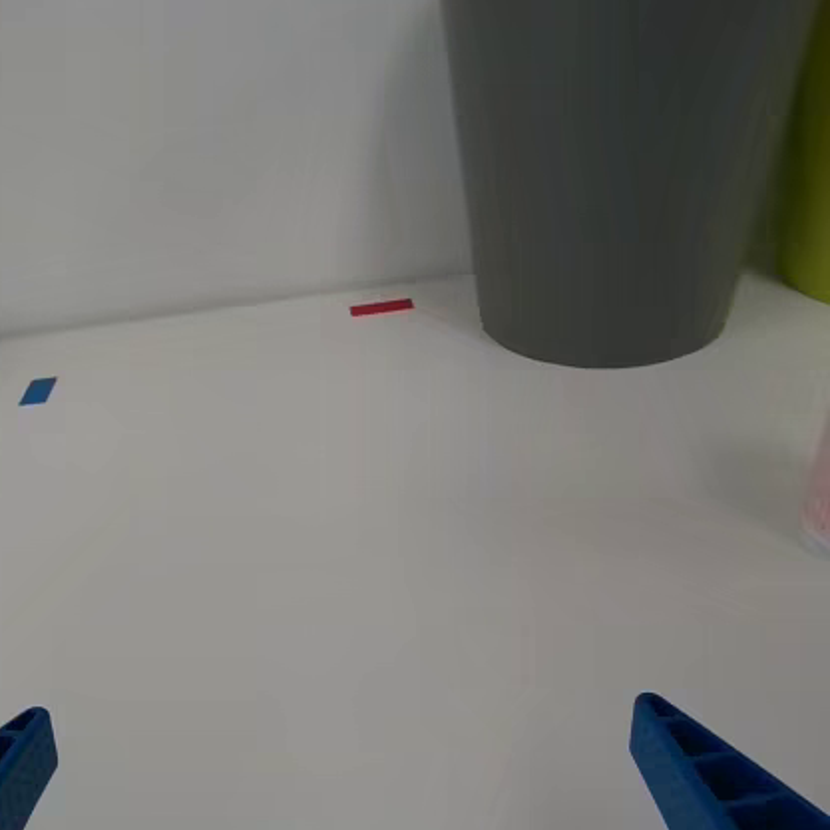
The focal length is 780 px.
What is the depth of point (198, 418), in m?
0.468
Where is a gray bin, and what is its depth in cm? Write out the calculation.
Position in the image: (616, 120)
Edge pixels: (459, 147), (791, 105)
Span in pixels = √((791 − 459)² + (147 − 105)²) = 335 px
True span ≈ 17.0 cm
Distance from the camera = focal length × true span / span in pixels = 780 × 17.0 / 335 = 39.6 cm
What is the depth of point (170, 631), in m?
0.322
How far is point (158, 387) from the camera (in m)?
0.508
